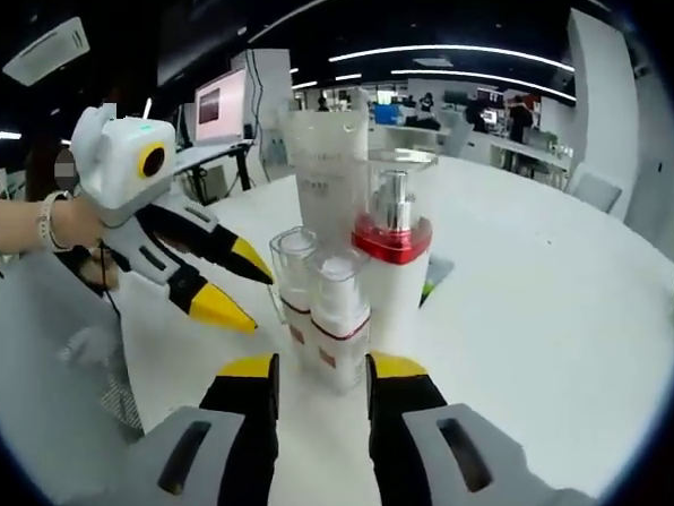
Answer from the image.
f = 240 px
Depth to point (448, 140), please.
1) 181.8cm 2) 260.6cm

1

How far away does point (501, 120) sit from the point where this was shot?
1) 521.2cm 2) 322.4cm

2

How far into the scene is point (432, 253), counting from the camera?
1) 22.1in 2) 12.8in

2

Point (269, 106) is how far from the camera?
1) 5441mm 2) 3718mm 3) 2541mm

2

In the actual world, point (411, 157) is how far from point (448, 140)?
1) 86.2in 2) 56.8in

1

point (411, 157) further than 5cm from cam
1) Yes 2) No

1

